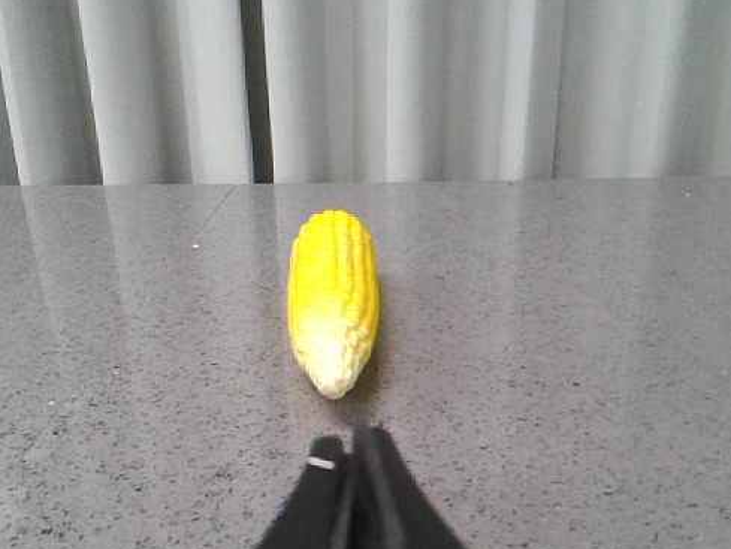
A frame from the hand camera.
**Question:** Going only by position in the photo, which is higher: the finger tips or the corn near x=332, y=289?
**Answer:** the corn near x=332, y=289

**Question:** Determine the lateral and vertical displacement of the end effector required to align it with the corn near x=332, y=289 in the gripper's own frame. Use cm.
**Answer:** left 0.9, down 5.3

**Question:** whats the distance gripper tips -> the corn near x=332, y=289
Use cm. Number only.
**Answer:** 23.7

